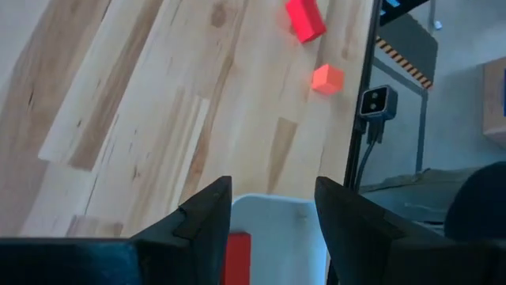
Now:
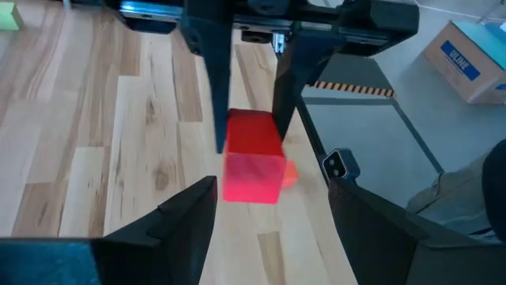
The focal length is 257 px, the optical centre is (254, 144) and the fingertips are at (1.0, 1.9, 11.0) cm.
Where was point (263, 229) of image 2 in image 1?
[286, 115]
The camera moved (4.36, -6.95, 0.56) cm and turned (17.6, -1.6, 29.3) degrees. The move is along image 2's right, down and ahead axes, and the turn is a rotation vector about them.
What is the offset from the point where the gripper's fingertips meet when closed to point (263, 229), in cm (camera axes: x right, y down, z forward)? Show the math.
Same point in image 1: (286, 115)
Lens distortion: small
With the camera's turn undone = (286, 115) rotated by (-17.6, 1.6, -29.3) degrees = (295, 177)
Parallax in y = 177 - 229 = -52 px
Pixels from centre = 177 - 144 = 33 px
Depth = (focal length × move down - pixels from centre × move ahead) / parallax = (257 × (-6.95) - 33 × 0.56) / (-52) = (-1786.15 - 18.48) / (-52) = -1804.63 / (-52) = 34.7 cm
Right of the camera = (x - centre x) × depth / focal length = (263 - 254) × 34.7 / 257 = 1.2 cm
Down from the camera = (y - centre y) × depth / focal length = (229 - 144) × 34.7 / 257 = 11.5 cm
From the fingertips = (right, down, depth) - fingertips = (1.2, 11.5, 34.7) - (1.0, 1.9, 11.0) = (0.2, 9.6, 23.7) cm
Between the fingers? no
